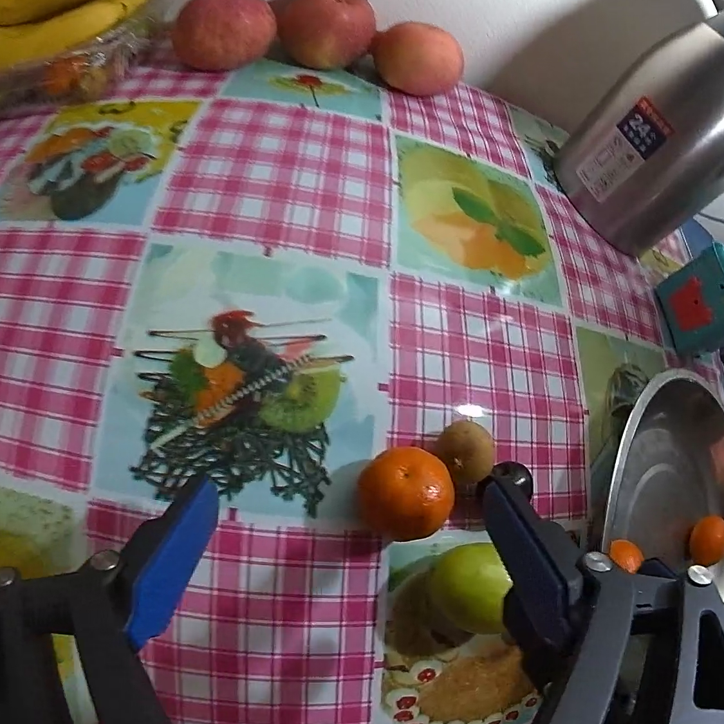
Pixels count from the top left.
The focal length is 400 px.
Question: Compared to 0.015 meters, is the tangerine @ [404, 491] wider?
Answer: Yes

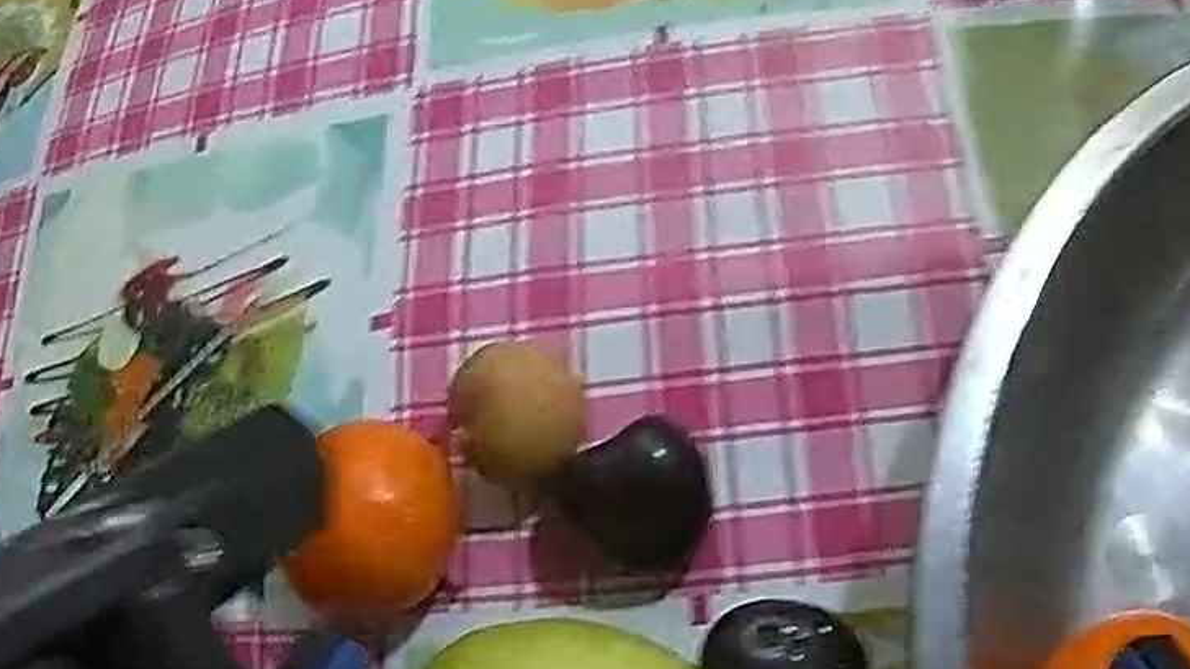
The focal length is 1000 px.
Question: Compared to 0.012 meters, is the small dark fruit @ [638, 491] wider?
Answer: Yes

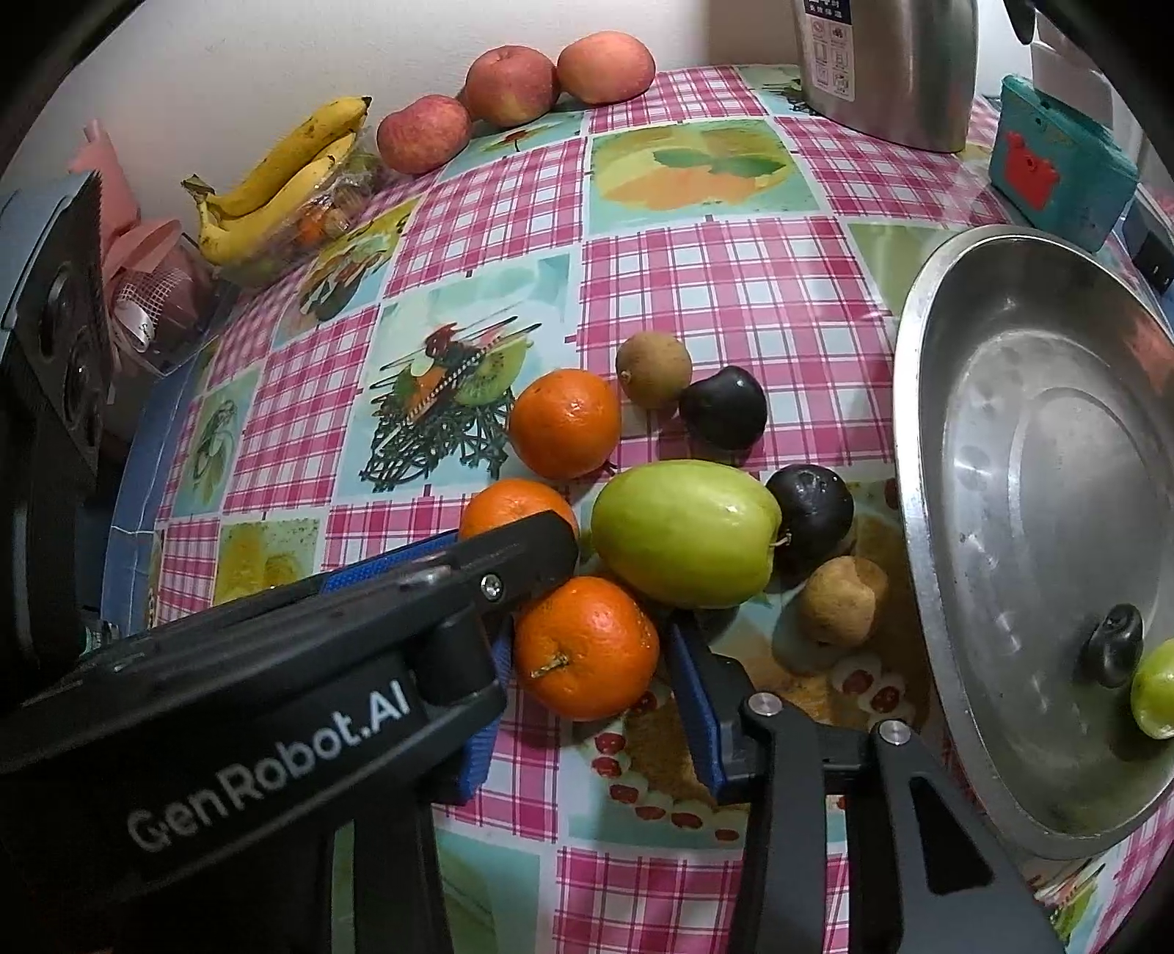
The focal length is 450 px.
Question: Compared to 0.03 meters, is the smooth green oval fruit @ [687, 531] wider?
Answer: Yes

